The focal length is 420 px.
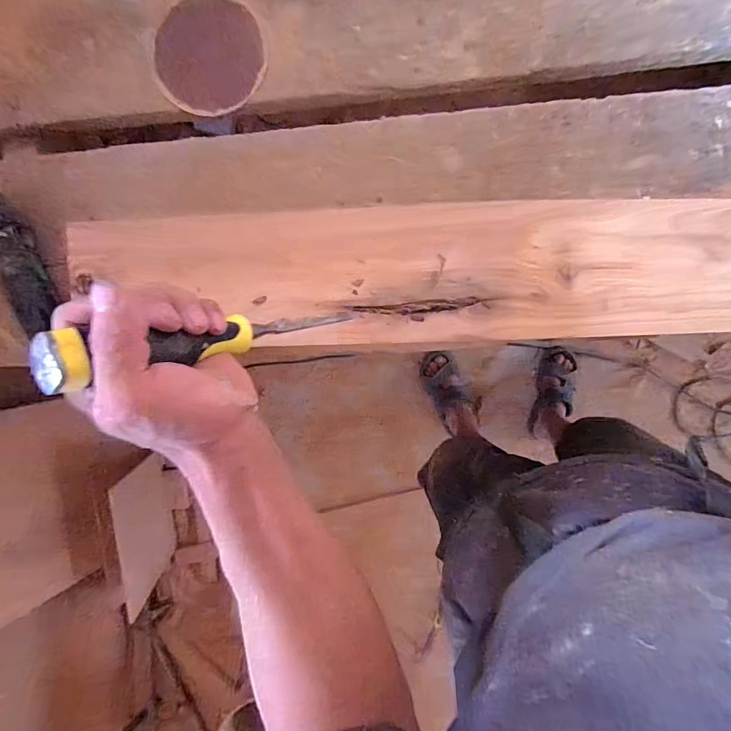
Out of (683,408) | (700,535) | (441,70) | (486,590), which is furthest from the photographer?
(683,408)

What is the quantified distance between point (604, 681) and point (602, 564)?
0.078 metres

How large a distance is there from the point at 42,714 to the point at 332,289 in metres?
1.535

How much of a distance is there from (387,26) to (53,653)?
1696 mm

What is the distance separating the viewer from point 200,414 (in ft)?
0.795

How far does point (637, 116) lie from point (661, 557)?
56.0 cm

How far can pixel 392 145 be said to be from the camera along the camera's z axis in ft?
1.896

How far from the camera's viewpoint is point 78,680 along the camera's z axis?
4.325 ft

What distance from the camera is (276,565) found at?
0.901ft

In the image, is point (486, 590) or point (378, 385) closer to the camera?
point (486, 590)

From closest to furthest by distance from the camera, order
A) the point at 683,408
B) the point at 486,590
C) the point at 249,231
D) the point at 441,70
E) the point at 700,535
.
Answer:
the point at 700,535
the point at 486,590
the point at 249,231
the point at 441,70
the point at 683,408

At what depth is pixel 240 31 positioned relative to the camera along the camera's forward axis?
57.3 cm

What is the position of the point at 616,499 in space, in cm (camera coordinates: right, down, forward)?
(23.3, 12.3, 39.8)

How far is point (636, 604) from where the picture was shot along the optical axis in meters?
0.273

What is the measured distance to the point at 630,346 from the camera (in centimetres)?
124.3

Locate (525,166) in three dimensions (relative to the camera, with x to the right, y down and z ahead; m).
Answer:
(0.220, -0.274, 0.559)

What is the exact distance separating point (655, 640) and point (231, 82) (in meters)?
0.755

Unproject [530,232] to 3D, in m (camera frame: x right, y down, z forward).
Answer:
(0.177, -0.143, 0.441)

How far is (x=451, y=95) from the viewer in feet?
1.853

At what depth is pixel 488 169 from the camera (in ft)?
1.897

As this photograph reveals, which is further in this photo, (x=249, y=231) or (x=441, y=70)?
(x=441, y=70)

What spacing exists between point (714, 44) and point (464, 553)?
2.390 ft

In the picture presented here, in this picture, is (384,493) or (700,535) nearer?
(700,535)
